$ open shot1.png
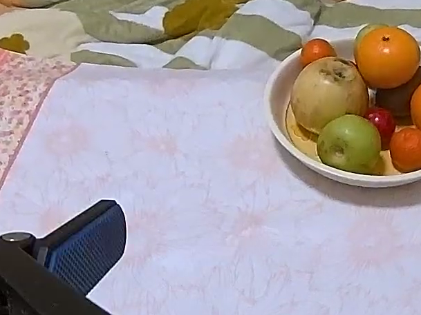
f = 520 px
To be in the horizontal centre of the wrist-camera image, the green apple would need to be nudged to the left.
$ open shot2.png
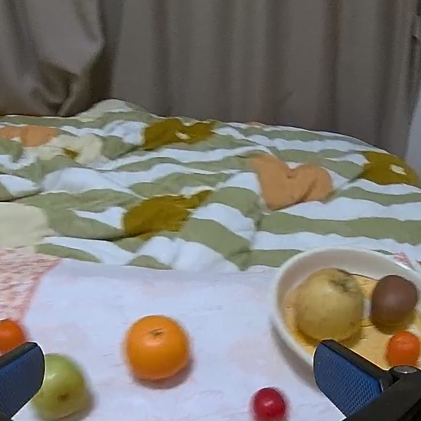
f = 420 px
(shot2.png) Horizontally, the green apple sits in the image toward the left.
